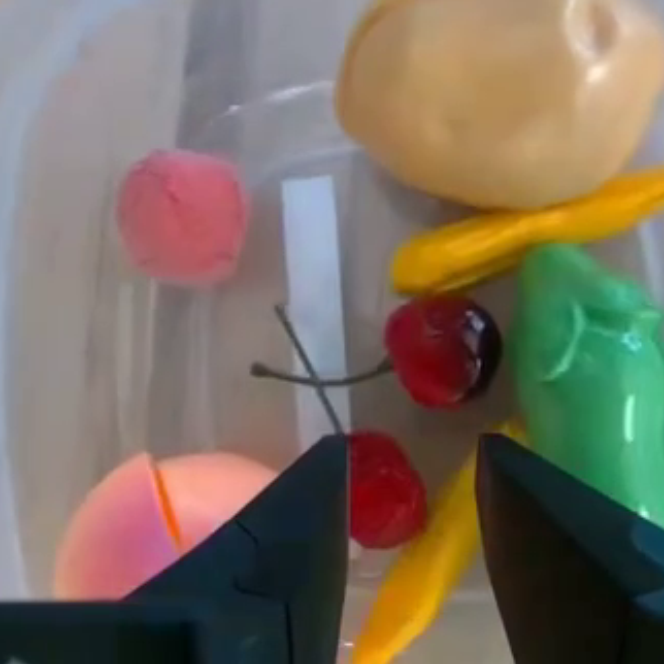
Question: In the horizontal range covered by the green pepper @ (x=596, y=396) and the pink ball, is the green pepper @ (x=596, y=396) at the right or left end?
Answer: right

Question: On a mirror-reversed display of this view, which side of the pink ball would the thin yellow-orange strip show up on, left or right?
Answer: left

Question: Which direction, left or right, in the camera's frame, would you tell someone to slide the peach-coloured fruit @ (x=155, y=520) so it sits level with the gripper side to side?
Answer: right

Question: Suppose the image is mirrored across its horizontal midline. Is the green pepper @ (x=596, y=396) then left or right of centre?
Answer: right

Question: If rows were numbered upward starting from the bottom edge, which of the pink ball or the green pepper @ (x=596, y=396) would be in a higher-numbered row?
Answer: the pink ball

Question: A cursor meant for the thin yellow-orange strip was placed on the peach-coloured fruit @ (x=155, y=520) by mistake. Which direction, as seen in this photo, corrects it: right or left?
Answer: right

